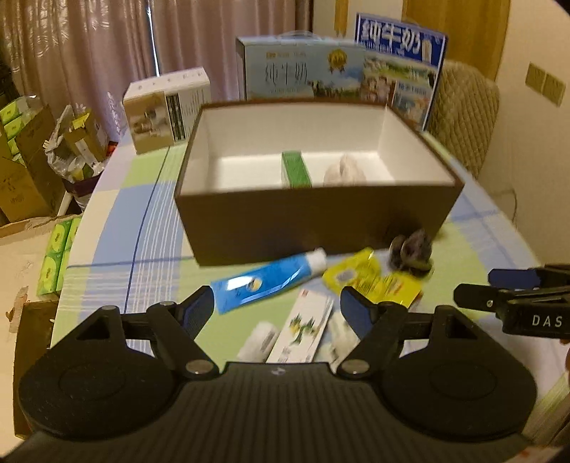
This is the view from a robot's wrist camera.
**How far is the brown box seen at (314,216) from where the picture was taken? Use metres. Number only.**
0.286

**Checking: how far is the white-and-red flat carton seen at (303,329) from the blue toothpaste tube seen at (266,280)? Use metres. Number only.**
0.082

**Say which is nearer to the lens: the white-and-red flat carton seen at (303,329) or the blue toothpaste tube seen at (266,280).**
white-and-red flat carton

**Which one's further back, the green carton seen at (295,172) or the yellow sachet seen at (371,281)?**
green carton

